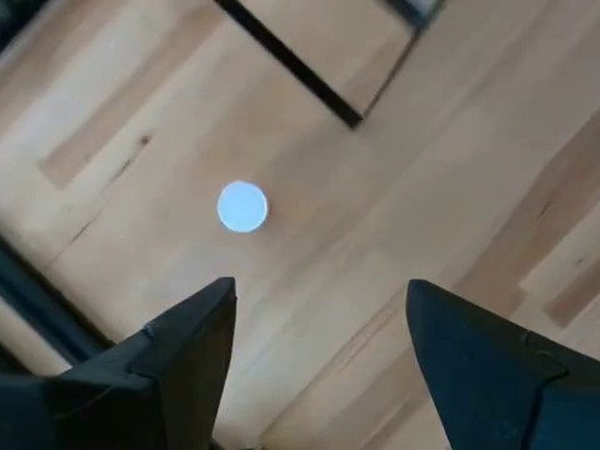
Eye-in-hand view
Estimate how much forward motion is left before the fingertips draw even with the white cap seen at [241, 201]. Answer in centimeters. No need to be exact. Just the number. 11
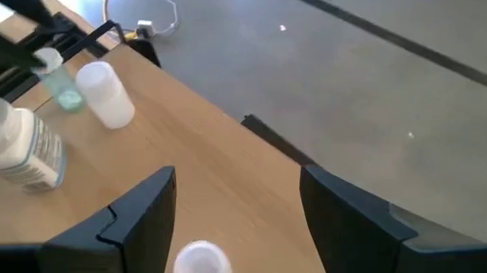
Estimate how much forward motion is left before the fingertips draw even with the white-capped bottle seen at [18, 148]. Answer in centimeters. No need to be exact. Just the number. 11
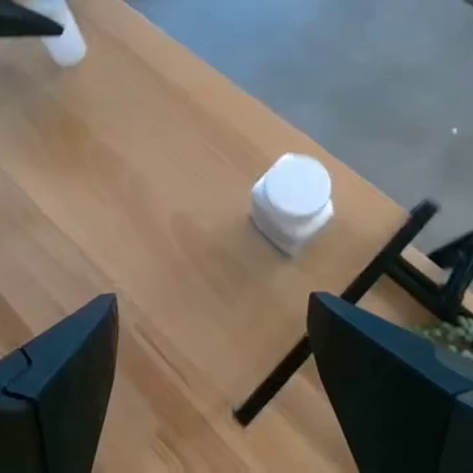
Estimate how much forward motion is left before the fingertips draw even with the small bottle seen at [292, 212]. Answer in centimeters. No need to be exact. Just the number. 14
